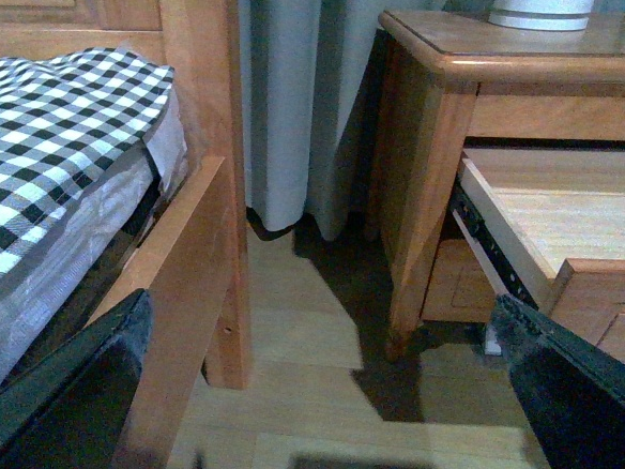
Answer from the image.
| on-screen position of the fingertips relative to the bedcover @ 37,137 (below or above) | Below. |
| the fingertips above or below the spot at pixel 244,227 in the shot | Below. |
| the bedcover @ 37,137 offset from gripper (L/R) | Left 14.9 centimeters. |
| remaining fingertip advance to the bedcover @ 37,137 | 15.7 centimeters. |
